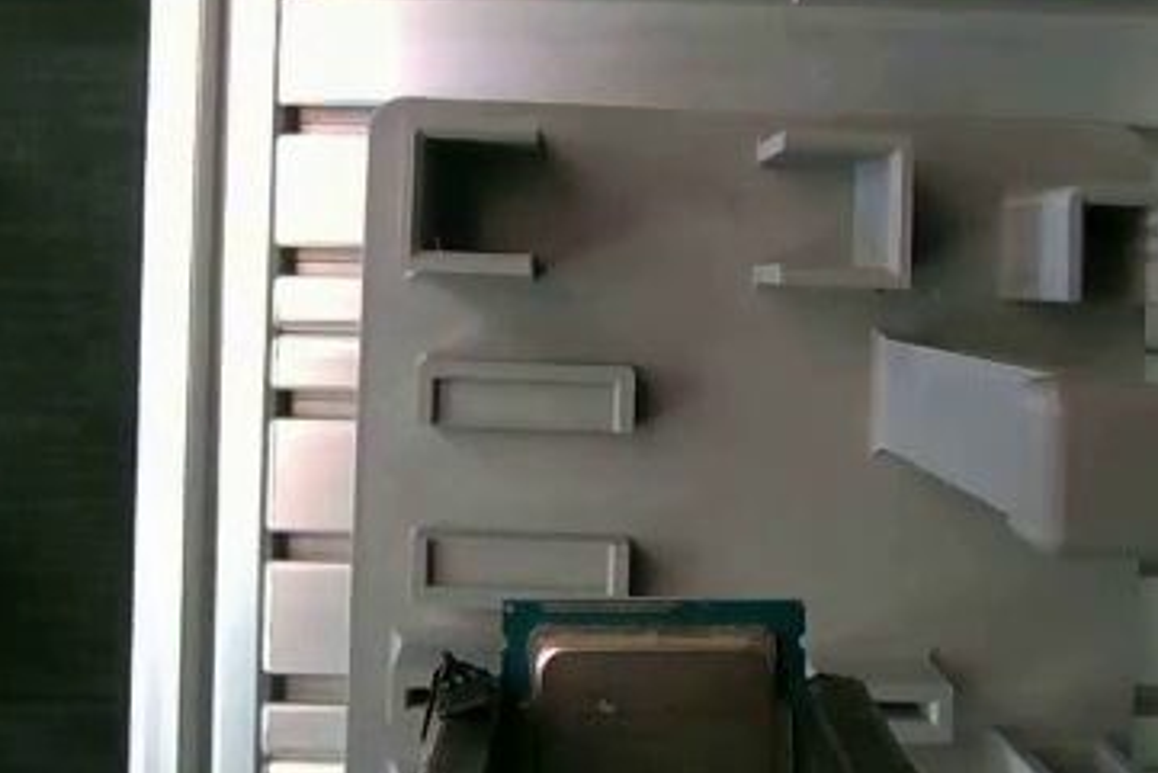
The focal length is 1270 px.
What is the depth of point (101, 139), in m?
1.203
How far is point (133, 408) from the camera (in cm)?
119.4
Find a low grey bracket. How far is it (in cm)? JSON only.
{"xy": [1089, 460], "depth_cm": 21.2}
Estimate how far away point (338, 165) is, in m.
0.357
